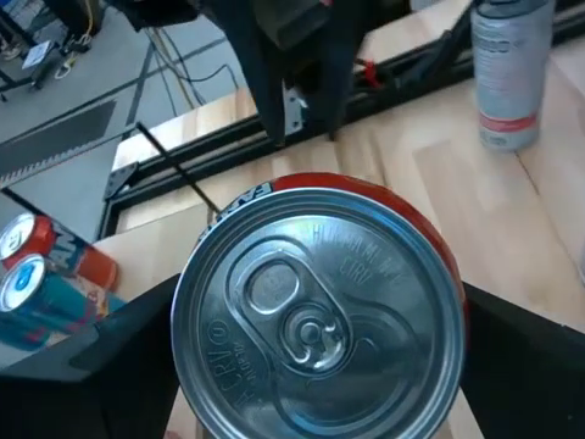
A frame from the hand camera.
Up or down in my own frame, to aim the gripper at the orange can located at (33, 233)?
down

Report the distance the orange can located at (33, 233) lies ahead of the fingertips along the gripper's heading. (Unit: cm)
26.9 centimetres

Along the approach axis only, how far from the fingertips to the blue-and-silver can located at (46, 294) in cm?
18.9 centimetres

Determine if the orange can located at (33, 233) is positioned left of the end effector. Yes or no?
yes

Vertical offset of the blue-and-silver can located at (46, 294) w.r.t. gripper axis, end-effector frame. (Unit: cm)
11.2 centimetres down

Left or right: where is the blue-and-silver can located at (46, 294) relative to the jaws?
left

